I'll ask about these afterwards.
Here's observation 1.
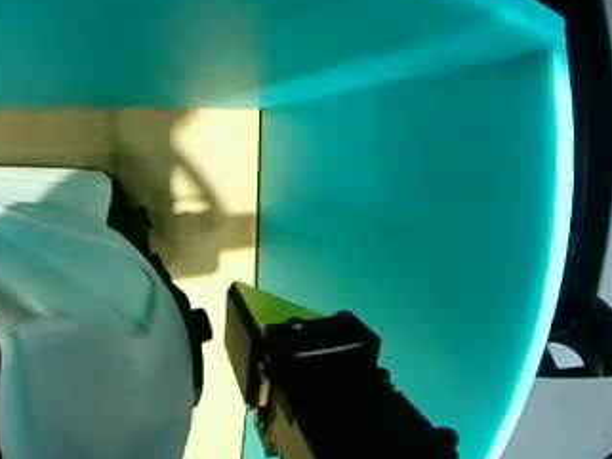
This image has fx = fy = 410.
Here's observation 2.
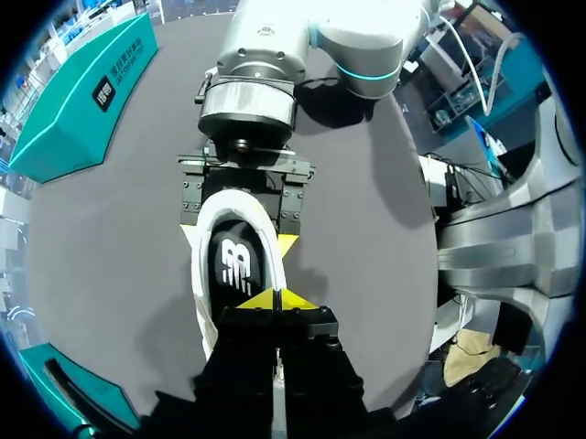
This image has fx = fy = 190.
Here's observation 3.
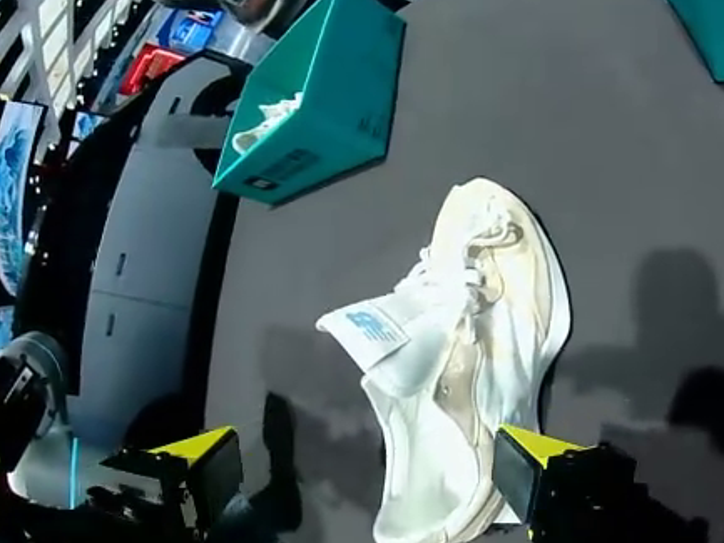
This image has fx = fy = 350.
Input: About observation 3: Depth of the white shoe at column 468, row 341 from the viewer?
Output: ~196mm
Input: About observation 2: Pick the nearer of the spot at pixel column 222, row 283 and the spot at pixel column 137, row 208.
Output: The spot at pixel column 222, row 283
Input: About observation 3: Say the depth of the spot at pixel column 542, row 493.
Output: ~66mm
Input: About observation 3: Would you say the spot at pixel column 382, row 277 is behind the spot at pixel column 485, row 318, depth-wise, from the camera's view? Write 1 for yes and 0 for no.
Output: 1
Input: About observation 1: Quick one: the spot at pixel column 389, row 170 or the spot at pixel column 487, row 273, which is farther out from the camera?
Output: The spot at pixel column 389, row 170
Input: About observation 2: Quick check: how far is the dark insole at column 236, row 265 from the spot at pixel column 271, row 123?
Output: ~140mm
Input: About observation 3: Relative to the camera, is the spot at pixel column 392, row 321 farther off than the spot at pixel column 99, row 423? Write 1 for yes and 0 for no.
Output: 0
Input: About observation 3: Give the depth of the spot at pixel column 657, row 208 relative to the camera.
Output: ~191mm
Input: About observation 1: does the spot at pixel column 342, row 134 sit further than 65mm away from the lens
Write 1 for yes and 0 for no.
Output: 1
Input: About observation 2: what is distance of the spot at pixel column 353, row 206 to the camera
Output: ~271mm
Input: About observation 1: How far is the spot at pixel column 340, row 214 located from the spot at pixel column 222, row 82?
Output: ~56mm
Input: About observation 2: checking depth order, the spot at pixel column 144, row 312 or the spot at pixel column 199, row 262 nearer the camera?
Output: The spot at pixel column 199, row 262
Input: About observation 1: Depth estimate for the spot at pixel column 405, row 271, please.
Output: ~107mm
